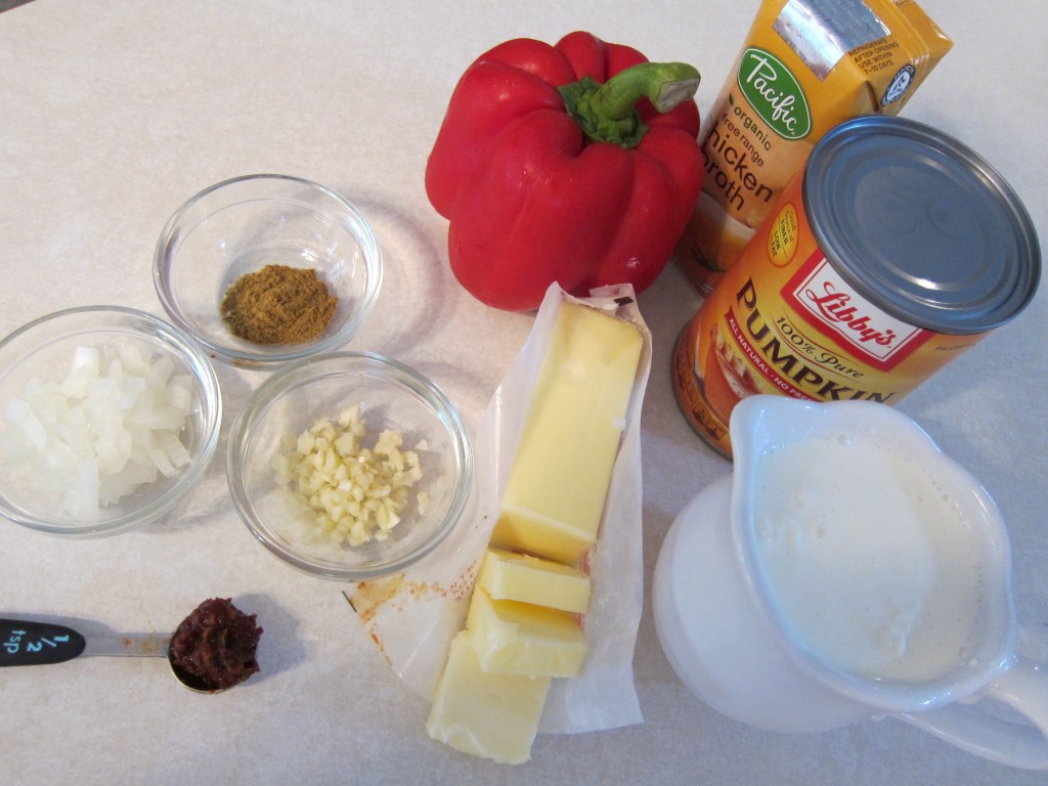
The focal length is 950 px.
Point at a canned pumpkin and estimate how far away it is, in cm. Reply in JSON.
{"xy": [861, 276], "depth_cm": 26.4}
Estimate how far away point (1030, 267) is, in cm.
27.7
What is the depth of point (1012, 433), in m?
0.380
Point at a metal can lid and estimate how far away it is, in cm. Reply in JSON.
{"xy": [920, 224], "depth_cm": 28.1}
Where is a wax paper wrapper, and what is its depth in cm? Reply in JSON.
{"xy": [453, 564], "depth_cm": 31.4}
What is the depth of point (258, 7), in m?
0.414
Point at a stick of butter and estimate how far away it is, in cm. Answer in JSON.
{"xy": [571, 436], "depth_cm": 31.8}
